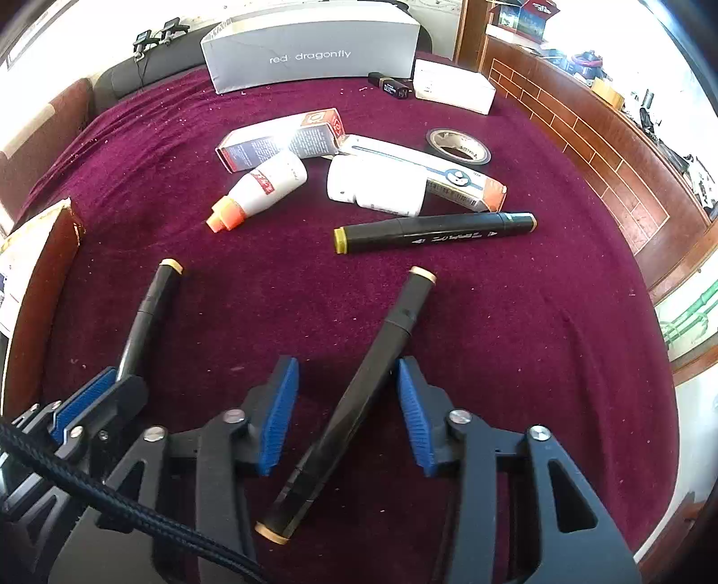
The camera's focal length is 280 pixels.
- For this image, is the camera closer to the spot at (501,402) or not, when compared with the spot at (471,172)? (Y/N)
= Y
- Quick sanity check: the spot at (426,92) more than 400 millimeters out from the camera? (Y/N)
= N
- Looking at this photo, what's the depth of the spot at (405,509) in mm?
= 94
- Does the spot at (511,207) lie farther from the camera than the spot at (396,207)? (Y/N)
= Y
